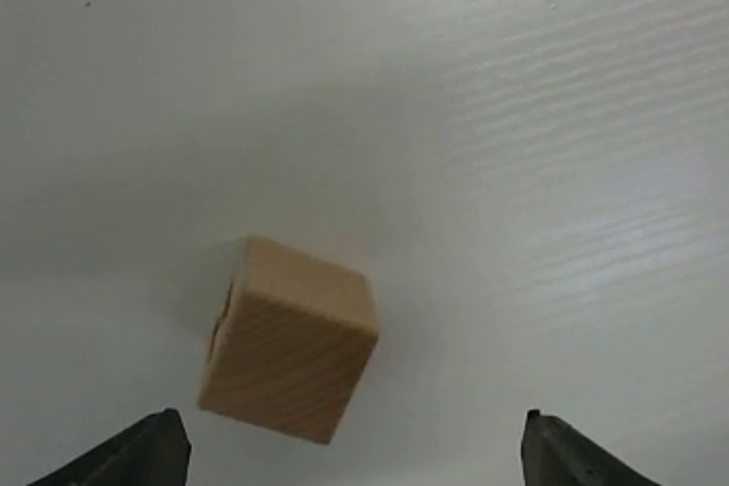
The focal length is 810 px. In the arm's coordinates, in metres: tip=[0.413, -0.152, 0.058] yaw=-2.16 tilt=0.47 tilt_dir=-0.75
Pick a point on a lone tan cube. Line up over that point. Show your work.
Lone tan cube: pixel (291, 340)
Spot straight below the gripper: (345, 381)
Error right in the image ≈ -0.010 m
Error up in the image ≈ 0.010 m
Image right, in the arm's axes = (cos(yaw), sin(yaw)) = (cos(-2.16), sin(-2.16)) = (-0.556, -0.831)
Image up, in the arm's axes = (-sin(yaw), cos(yaw)) = (0.831, -0.556)
Move = error right × image right + error up × image up = -0.010 × (-0.556, -0.831) + 0.010 × (0.831, -0.556) = (0.014, 0.003) m
Goal = tip + move = (0.413, -0.152) + (0.014, 0.003) = (0.427, -0.149) m
Distance to move = √(0.014² + 0.003²) = 0.014 m
Lined up before the move (within 0.02 m)? 0.014 < 0.02, so yes
